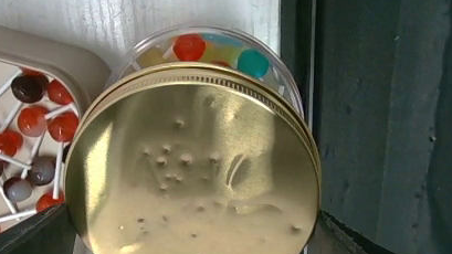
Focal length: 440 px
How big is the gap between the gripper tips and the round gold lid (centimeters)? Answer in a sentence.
That's about 2.4cm.
